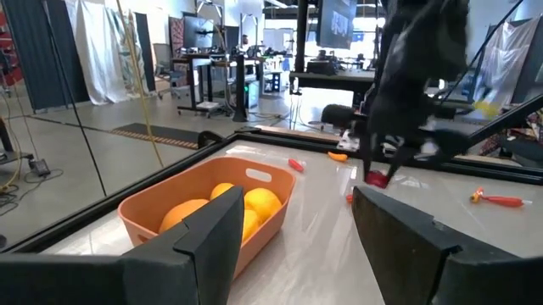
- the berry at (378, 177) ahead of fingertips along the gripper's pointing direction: 27 cm.
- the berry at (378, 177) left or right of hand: Right.
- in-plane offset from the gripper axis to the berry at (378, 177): Right: 14 cm; down: 11 cm.
